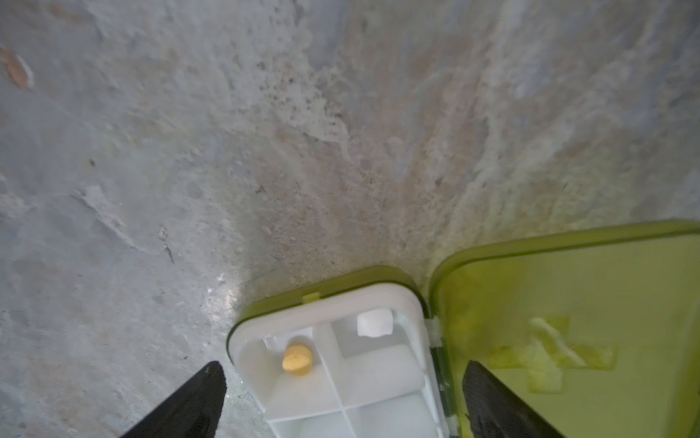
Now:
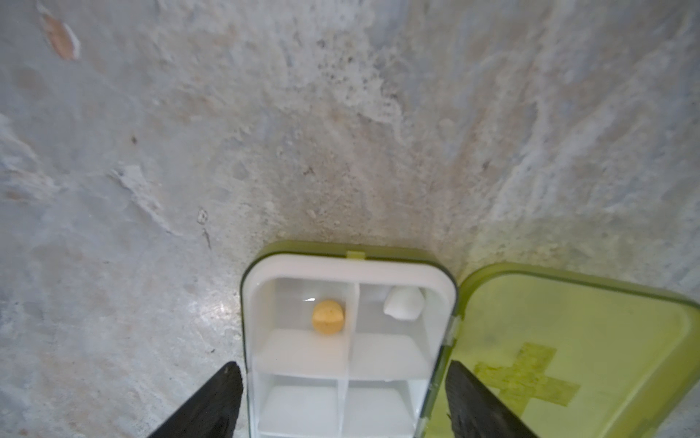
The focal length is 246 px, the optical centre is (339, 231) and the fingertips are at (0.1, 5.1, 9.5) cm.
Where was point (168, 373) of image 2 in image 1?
[146, 377]
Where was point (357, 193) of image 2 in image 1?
[310, 211]
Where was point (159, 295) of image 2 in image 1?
[130, 305]
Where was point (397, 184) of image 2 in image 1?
[349, 202]
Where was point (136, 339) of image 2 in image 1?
[113, 345]
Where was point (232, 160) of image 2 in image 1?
[185, 180]
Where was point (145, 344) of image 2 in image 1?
[122, 349]
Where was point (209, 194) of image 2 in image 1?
[167, 212]
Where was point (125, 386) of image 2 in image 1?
[108, 388]
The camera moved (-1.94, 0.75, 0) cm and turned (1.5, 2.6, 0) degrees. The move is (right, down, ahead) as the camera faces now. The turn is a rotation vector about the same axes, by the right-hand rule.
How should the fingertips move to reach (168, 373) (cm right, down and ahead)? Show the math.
Same point in image 1: (146, 377)
Lens distortion: small
With the camera's turn undone = (146, 377) rotated by (-1.5, -2.6, 0) degrees = (124, 392)
Shift in x = 124 - 168 = -44 px
Pixels from centre = 124 - 339 = -215 px
Depth = (focal length * move right - pixels from centre * move ahead) / shift = (246 * (-1.94) - (-215) * 0) / (-44) = (-477.24 - 0) / (-44) = -477.24 / (-44) = 10.8 cm
Right of the camera: about -7.5 cm
Down from the camera: about 5.8 cm
From the fingertips = (right, down, depth) - fingertips = (-7.5, 5.8, 10.8) - (0.1, 5.1, 9.5) = (-7.6, 0.7, 1.3) cm
Between the fingers? no
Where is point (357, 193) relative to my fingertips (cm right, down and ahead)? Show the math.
Same point in image 1: (310, 211)
Lens distortion: small
With the camera's turn undone = (310, 211) rotated by (-1.5, -2.6, 0) degrees = (299, 217)
Shift in x = 299 - 357 = -58 px
Pixels from centre = 299 - 339 = -40 px
Depth = (focal length * move right - pixels from centre * move ahead) / shift = (246 * (-1.94) - (-40) * 0) / (-58) = (-477.24 - 0) / (-58) = -477.24 / (-58) = 8.2 cm
Right of the camera = (x - centre x) * depth / focal length = (357 - 339) * 8.2 / 246 = 0.6 cm
Down from the camera = (y - centre y) * depth / focal length = (193 - 231) * 8.2 / 246 = -1.3 cm
From the fingertips = (right, down, depth) - fingertips = (0.6, -1.3, 8.2) - (0.1, 5.1, 9.5) = (0.5, -6.4, -1.3) cm
Between the fingers? no
